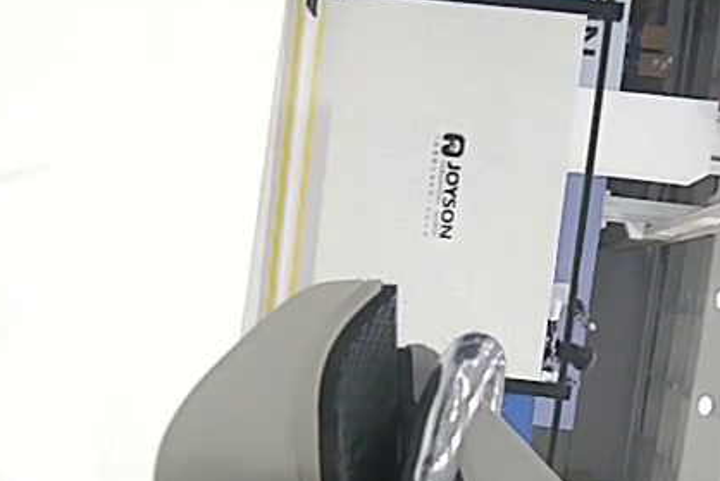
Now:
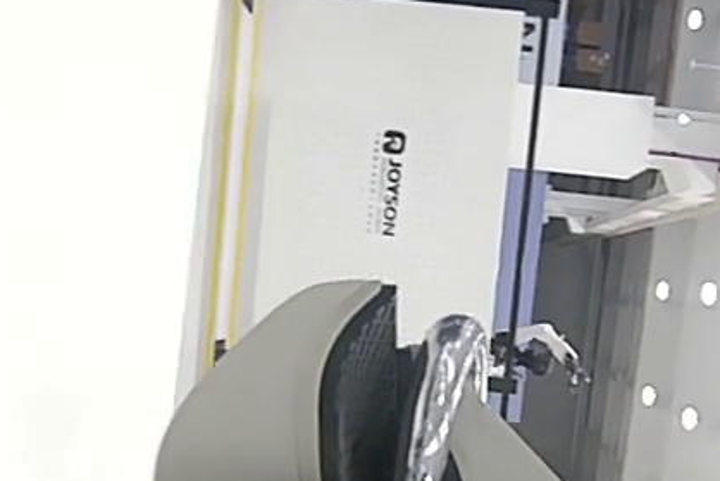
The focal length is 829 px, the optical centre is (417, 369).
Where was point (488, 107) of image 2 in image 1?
[548, 111]
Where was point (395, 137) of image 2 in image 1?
[454, 140]
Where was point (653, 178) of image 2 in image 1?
[715, 184]
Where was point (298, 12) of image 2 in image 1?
[361, 16]
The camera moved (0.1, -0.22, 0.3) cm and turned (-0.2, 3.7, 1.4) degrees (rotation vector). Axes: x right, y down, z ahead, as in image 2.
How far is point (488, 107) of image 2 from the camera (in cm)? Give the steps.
Match in image 1: (548, 111)
Lens distortion: small
Without the rotation = (548, 111) rotated by (0.2, -3.7, -1.4) degrees = (487, 107)
Disparity in x = 487 - 488 = -1 px, too small to triangulate
Depth ≈ 302.1 cm
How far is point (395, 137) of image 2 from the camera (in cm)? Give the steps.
Match in image 1: (454, 140)
Lens distortion: small
Without the rotation = (454, 140) rotated by (0.2, -3.7, -1.4) degrees = (395, 137)
Disparity in x = 395 - 395 = 0 px, too small to triangulate
Depth ≈ 306.0 cm
